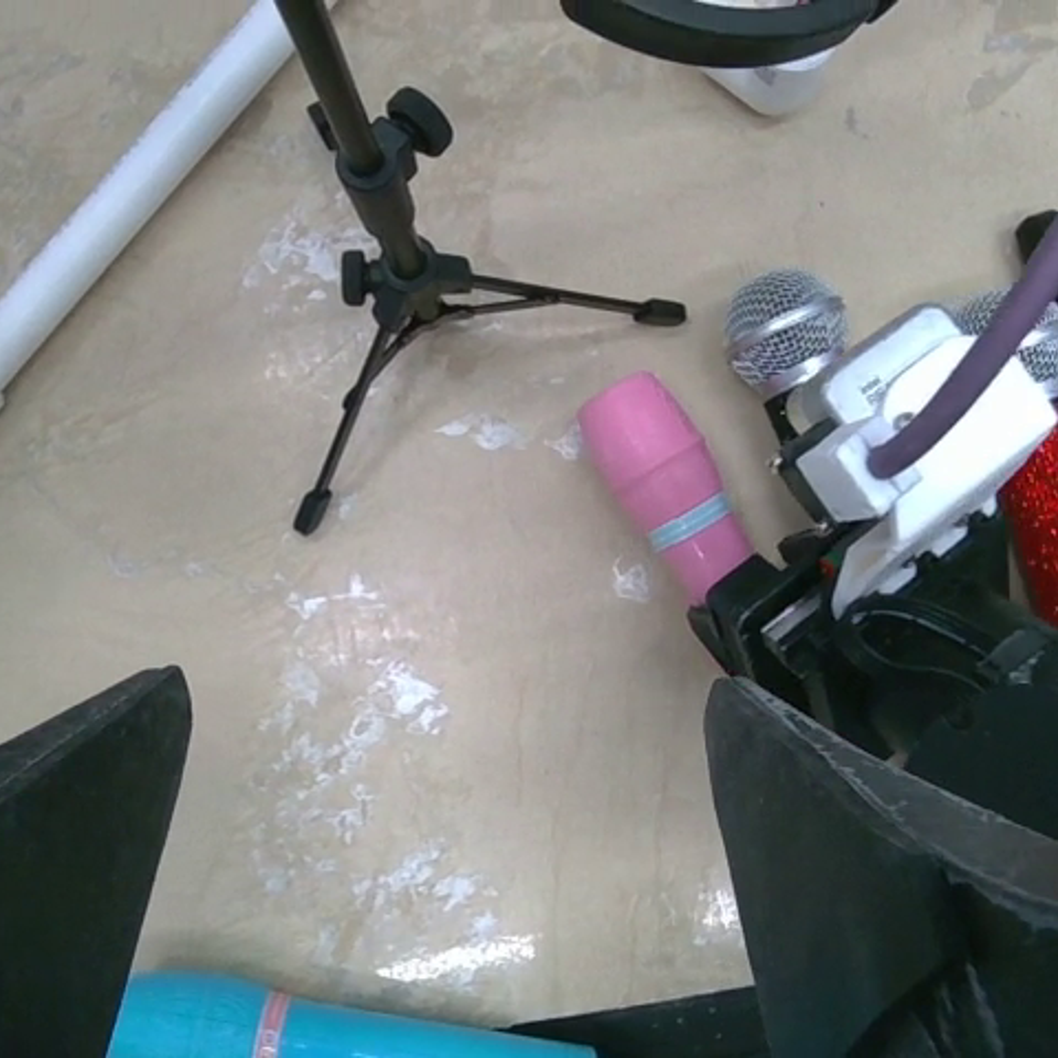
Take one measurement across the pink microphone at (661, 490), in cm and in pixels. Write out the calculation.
Real span ≈ 4.2 cm
Edges: (629, 512), (711, 457)
Apparent span = √((711 - 629)² + (512 - 457)²) = 99 px
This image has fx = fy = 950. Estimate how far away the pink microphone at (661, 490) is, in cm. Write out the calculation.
Depth = focal length × real span / apparent span = 950 × 4.2 / 99 = 40.3 cm
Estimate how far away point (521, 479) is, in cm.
43.0
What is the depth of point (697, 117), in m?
0.437
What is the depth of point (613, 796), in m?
0.418
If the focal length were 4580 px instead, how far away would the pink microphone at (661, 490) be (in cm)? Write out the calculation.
Depth = focal length × real span / apparent span = 4580 × 4.2 / 99 = 194.3 cm
